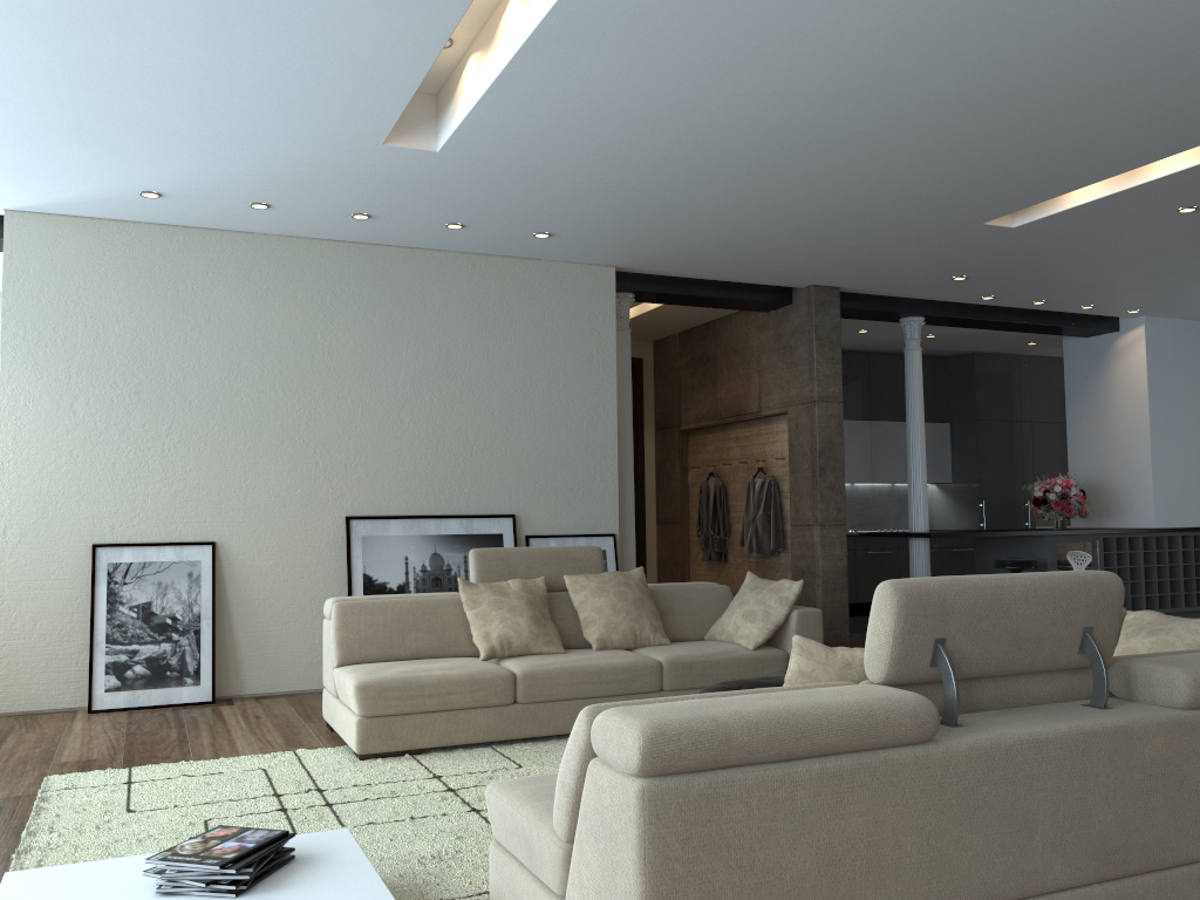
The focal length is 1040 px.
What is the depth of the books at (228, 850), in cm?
272.1
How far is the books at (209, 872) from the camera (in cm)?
272.4
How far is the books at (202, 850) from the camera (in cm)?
272.5
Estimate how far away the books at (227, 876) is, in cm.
271.9
